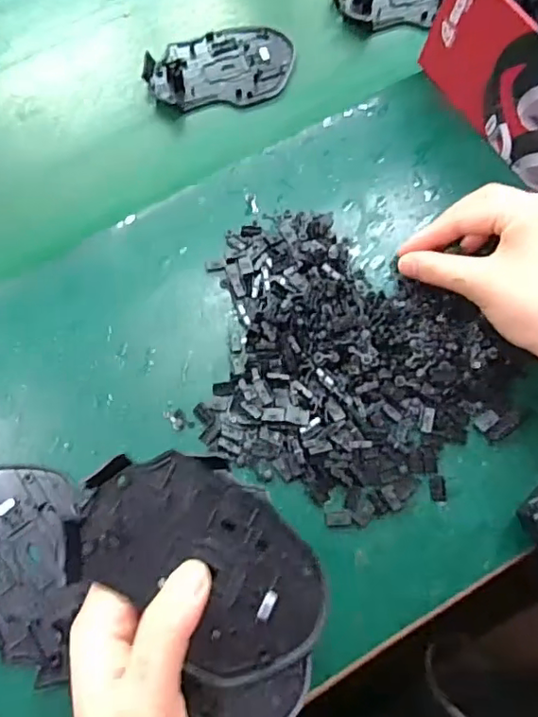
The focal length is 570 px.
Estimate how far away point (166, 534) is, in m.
0.240
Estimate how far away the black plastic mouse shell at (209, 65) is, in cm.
44.0
